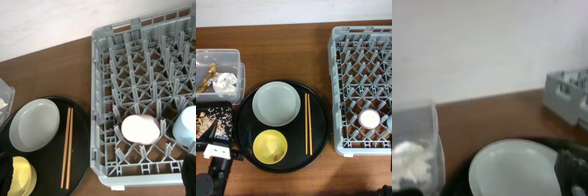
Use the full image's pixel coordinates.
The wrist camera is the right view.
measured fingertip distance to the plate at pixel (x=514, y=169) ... 11.0in.
